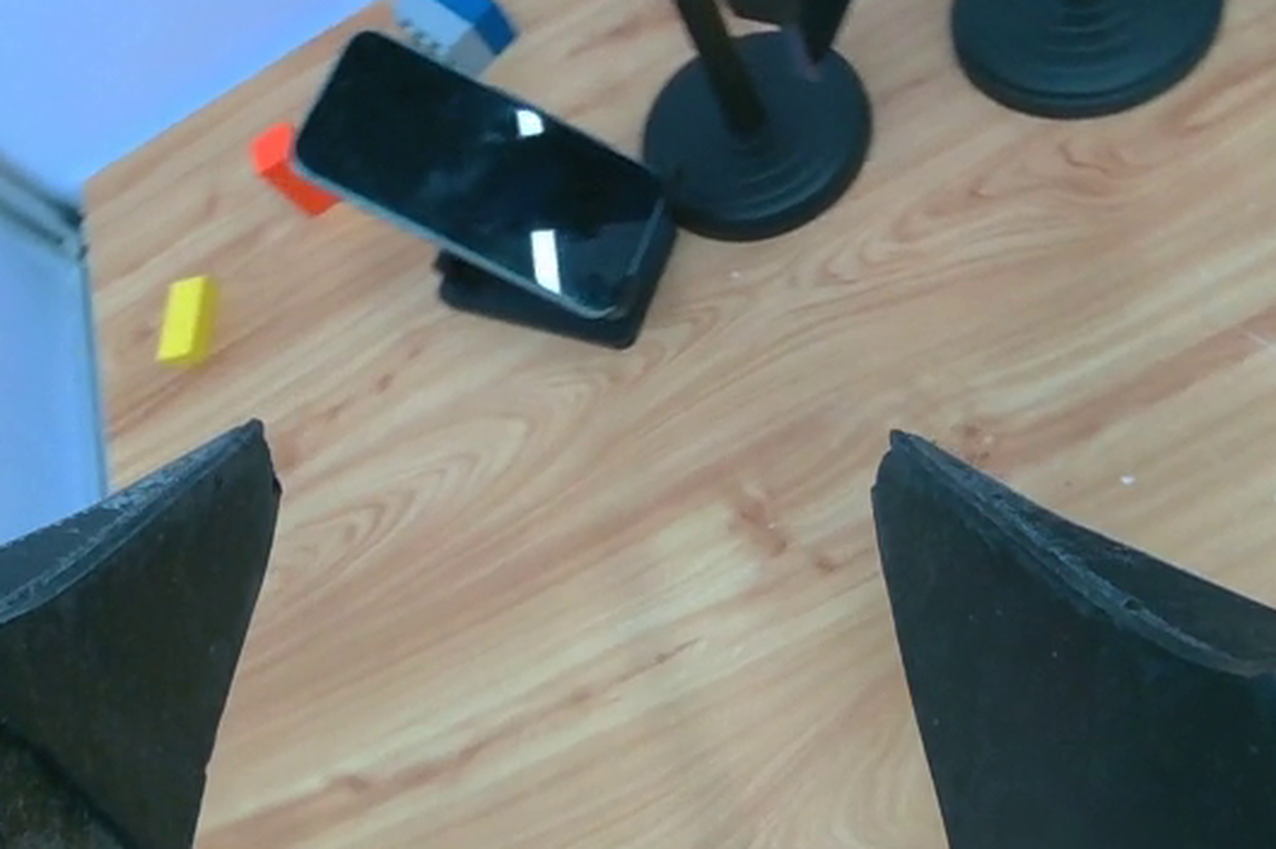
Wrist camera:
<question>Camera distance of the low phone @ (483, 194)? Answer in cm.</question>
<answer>about 42.7 cm</answer>
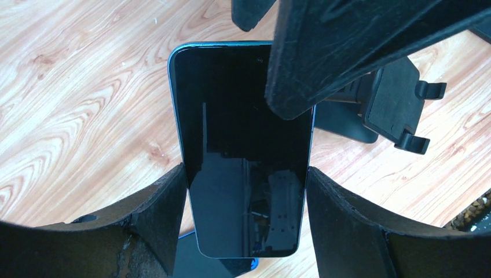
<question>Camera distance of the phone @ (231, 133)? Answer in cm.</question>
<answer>about 13.0 cm</answer>
